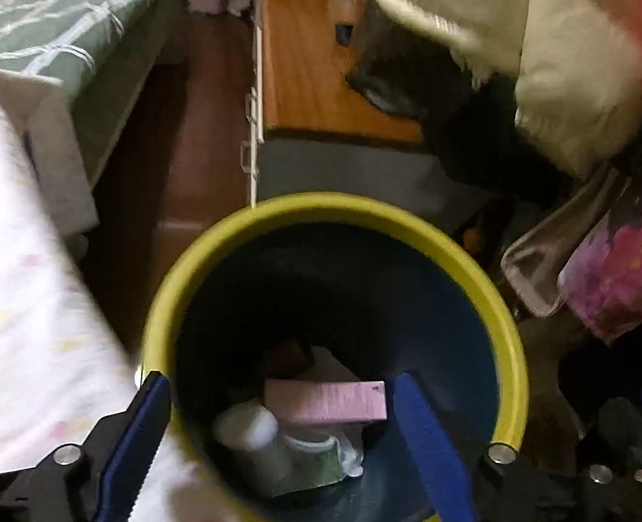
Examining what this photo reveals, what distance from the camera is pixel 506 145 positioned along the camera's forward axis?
1.157 feet

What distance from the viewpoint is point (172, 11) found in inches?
54.64

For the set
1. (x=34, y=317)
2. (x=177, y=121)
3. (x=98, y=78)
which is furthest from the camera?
(x=177, y=121)

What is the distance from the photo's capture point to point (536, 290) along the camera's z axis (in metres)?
0.318

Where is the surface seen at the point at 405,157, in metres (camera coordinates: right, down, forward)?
(0.136, -0.165, 0.582)

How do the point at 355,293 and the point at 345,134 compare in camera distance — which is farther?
the point at 345,134

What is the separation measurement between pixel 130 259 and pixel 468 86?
1.087 meters

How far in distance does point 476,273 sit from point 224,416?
0.744 ft

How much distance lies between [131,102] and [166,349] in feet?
3.897

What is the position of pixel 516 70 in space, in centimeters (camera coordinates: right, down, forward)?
(15.5, -14.8, 23.9)

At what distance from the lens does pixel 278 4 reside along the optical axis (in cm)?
92.6

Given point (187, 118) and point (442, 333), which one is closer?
point (442, 333)

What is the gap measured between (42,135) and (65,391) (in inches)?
13.86

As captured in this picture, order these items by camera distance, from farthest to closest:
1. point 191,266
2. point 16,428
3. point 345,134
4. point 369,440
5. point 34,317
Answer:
point 345,134 > point 369,440 > point 191,266 > point 34,317 > point 16,428

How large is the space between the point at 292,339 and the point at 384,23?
0.484 m

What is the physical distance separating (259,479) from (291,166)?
0.443 meters

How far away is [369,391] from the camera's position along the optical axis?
0.303 meters

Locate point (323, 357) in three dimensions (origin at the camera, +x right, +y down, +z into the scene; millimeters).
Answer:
(4, 101, 391)

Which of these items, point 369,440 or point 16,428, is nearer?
point 16,428

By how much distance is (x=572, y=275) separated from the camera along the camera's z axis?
25.9 centimetres

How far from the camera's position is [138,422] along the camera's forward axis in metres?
0.079

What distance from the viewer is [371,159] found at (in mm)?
579

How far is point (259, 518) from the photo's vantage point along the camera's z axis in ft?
0.469
